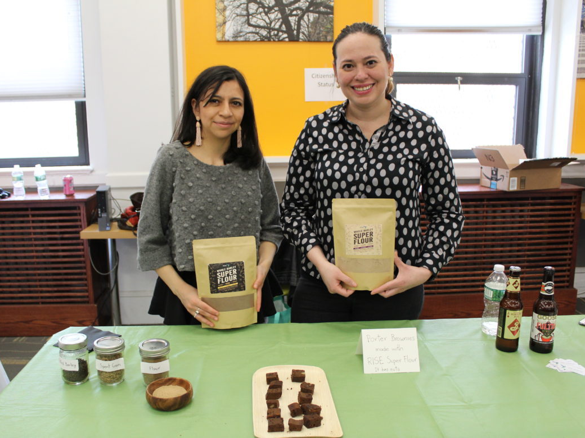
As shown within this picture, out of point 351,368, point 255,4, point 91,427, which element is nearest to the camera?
point 91,427

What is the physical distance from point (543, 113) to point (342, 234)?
2747mm

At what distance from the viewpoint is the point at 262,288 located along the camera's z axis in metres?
1.58

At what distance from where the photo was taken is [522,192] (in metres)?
3.00

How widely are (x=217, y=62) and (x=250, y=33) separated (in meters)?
0.27

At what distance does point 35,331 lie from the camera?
2.88 meters

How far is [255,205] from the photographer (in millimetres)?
1508

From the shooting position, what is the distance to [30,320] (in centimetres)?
286

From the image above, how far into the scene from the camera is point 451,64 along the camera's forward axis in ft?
11.0

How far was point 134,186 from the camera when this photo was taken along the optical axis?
2.94 m

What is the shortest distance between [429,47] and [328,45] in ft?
2.60

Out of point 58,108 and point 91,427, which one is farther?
point 58,108

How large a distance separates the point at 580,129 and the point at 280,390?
3.19 m

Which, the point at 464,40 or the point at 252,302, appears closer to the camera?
the point at 252,302

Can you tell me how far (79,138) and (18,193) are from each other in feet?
1.92

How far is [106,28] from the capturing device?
2.78 meters

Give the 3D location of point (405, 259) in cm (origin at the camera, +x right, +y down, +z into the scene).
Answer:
(34, 12, 143)

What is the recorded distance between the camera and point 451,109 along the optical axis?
3430mm

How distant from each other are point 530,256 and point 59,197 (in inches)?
116

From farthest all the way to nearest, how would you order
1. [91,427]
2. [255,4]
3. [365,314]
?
[255,4] > [365,314] > [91,427]

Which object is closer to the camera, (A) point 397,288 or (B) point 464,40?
(A) point 397,288

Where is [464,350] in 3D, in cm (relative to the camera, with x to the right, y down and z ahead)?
(47, 36, 129)

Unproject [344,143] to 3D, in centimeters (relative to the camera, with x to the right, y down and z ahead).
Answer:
(15, -23, 142)
